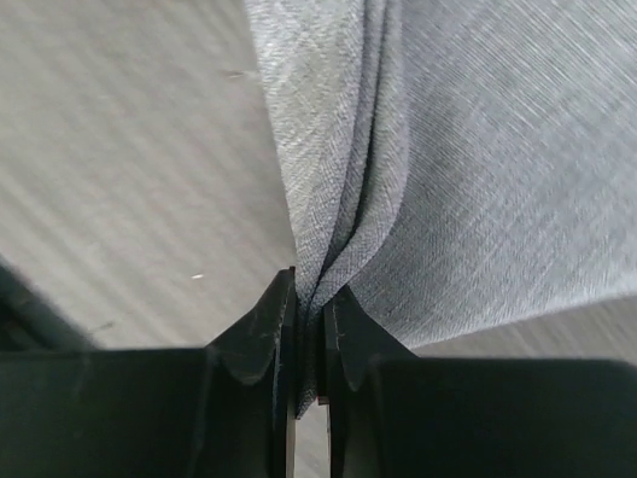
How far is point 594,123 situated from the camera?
0.436 feet

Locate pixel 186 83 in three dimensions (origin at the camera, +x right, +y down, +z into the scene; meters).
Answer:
(-0.040, -0.046, 0.140)

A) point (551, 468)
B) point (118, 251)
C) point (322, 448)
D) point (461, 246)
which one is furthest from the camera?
point (322, 448)

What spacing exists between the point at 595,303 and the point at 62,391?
0.560 feet

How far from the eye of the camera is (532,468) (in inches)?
1.17

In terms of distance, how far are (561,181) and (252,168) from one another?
9.5 centimetres

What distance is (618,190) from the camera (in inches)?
5.50

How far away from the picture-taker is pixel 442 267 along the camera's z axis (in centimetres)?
15.2

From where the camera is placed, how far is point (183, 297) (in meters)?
0.176

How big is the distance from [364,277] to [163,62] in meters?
0.090

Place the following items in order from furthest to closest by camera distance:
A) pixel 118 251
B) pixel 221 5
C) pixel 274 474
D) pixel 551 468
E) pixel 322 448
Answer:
pixel 322 448, pixel 118 251, pixel 221 5, pixel 274 474, pixel 551 468

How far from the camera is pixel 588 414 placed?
32 mm

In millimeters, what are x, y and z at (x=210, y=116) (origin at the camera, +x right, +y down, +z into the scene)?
(-33, -38, 144)

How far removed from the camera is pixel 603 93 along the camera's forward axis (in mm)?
129

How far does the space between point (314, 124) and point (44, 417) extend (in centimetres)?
11.5

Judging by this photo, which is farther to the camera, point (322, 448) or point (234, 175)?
point (322, 448)

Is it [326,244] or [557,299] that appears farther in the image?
[557,299]

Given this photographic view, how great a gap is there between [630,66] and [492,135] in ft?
0.129

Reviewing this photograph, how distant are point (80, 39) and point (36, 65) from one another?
0.017 m

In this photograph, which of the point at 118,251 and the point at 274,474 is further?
the point at 118,251

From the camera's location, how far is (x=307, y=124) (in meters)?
0.137

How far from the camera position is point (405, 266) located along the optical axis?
153 mm

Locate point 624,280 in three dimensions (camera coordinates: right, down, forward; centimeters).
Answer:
(9.9, 1.3, 15.1)
